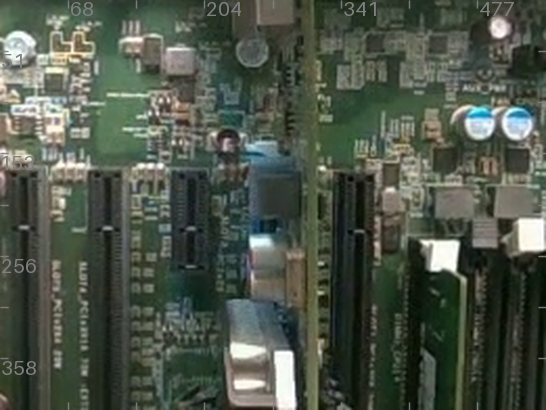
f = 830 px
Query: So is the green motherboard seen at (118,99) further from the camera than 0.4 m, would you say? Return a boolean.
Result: false
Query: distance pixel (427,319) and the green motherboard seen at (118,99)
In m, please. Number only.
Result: 0.09
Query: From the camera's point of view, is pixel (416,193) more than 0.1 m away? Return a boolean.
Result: true
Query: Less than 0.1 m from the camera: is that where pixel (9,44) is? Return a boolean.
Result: false
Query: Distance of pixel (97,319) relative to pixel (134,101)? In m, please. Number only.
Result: 0.06
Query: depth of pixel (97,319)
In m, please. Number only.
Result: 0.21
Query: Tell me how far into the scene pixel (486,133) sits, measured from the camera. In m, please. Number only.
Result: 0.21
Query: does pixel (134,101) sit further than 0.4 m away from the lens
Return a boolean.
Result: false
